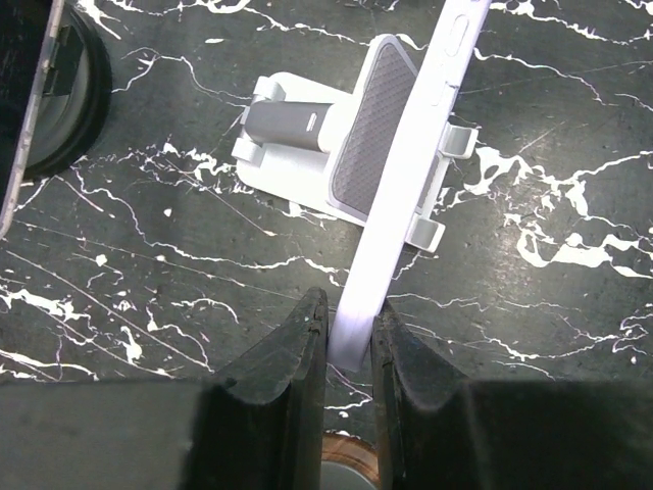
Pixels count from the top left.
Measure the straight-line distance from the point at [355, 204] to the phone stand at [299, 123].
It comes to 0.045 m.
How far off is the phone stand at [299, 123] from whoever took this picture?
Estimated at 0.189 m.
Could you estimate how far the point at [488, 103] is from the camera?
The point at [488, 103] sits about 0.241 m away.
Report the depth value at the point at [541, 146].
The camera is 0.237 m from the point at [541, 146].
